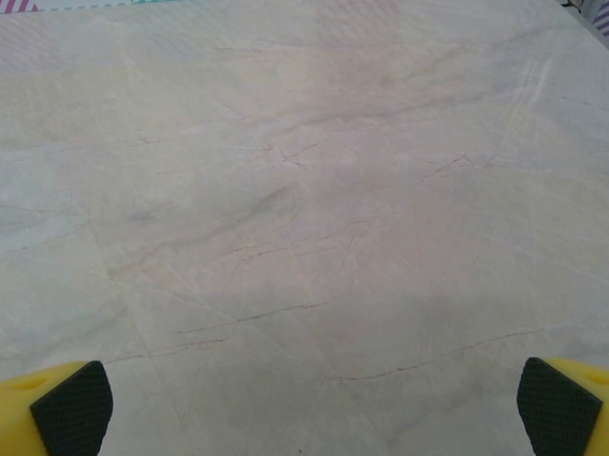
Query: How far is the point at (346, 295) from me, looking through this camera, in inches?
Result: Estimated at 7.2 in.
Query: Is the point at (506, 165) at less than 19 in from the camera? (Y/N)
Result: Y
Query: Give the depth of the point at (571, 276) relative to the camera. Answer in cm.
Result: I'd estimate 18.4 cm.
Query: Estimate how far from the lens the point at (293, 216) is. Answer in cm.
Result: Roughly 21.2 cm.
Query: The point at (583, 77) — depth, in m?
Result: 0.278 m.
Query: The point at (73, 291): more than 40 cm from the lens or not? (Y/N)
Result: N
